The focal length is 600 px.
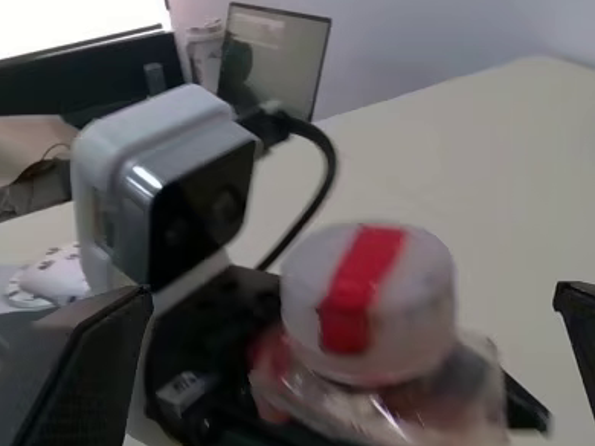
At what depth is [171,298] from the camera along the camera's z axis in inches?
6.92

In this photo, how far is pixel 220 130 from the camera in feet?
0.538

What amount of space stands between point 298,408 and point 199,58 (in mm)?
1202

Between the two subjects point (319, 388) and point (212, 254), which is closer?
point (319, 388)

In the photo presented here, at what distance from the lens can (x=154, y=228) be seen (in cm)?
15.3

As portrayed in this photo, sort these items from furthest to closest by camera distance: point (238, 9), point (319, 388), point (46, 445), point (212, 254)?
1. point (238, 9)
2. point (212, 254)
3. point (319, 388)
4. point (46, 445)

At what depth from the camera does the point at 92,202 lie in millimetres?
161

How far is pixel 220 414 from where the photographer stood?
0.144 m

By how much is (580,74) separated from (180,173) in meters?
0.786

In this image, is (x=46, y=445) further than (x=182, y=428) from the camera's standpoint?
No

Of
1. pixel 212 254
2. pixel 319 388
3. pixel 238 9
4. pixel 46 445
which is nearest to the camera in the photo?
pixel 46 445

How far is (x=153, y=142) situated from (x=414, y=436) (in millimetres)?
95

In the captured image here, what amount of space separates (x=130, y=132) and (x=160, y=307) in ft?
0.167

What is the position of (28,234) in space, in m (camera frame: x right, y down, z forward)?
(-0.293, 0.013, 0.651)

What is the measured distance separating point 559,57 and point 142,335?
884 mm

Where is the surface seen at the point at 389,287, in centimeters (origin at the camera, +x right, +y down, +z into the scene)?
(1.7, 1.2, 11.2)

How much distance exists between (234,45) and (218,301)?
110.7cm

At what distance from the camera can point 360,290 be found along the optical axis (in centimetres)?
11.3

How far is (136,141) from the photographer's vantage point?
15.4 centimetres

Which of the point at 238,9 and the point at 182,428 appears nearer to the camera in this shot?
the point at 182,428

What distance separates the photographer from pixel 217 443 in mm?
142

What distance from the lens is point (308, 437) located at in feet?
0.416

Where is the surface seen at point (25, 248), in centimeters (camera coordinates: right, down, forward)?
(-28.3, 2.7, 62.2)
